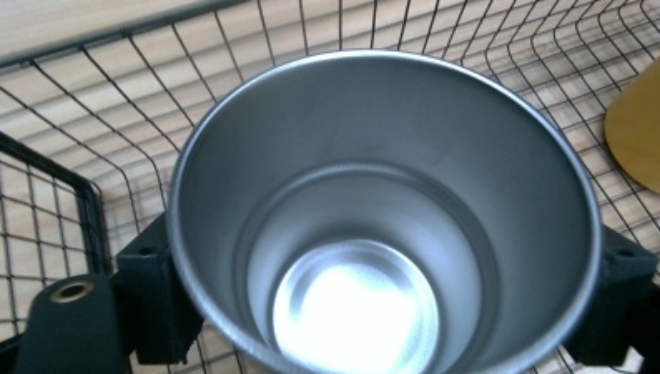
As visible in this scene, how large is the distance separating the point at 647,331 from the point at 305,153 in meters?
0.077

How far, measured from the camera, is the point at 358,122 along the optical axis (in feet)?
0.306

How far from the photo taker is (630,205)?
6.20 inches

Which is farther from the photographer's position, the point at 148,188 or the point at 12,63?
the point at 148,188

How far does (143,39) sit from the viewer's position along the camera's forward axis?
0.627 ft

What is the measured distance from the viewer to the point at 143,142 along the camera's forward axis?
6.69 inches

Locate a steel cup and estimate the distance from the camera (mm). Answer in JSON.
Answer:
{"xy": [383, 226], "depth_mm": 113}

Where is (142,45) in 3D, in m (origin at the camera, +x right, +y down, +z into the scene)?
(-0.100, -0.075, 0.189)

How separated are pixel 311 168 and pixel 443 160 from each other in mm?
35

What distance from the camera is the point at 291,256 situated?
11.1cm

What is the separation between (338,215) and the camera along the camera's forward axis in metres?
0.110

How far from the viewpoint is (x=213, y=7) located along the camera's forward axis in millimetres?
105

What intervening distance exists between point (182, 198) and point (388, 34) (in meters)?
0.160

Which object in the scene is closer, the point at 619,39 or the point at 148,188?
the point at 148,188

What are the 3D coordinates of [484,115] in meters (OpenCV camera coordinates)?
(0.034, -0.016, 0.079)

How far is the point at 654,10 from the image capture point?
0.193m

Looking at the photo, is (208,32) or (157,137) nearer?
(157,137)

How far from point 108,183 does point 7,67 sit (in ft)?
0.245
